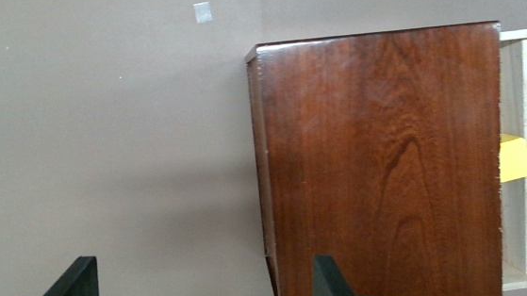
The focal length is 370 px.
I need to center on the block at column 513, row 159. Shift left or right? Right
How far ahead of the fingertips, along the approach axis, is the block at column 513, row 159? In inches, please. About 10.6 inches
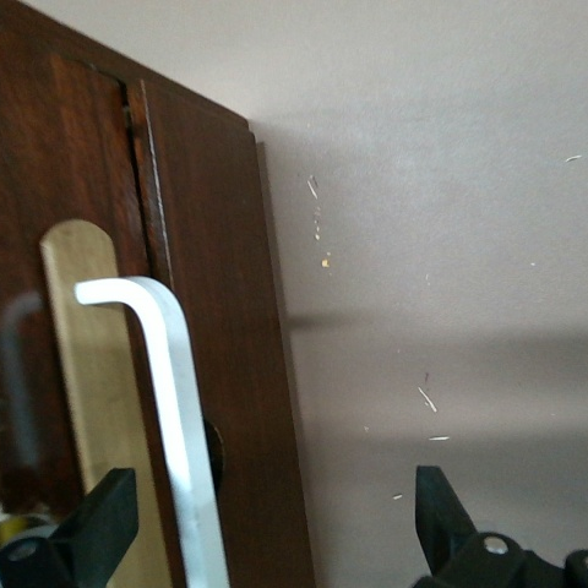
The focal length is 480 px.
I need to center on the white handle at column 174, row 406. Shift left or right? Left
